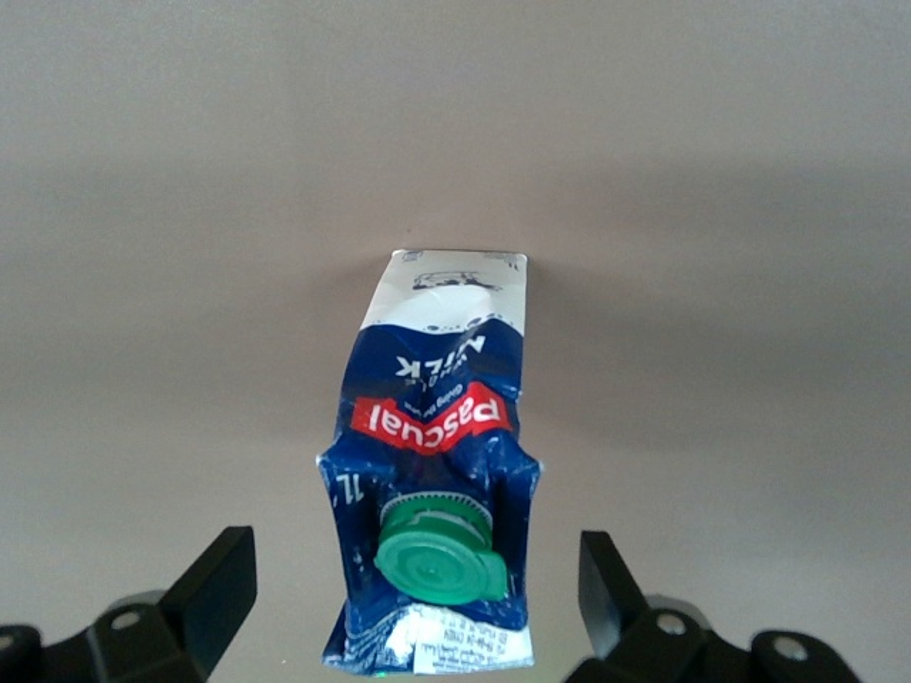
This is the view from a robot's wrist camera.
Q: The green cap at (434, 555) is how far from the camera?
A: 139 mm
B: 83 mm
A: A
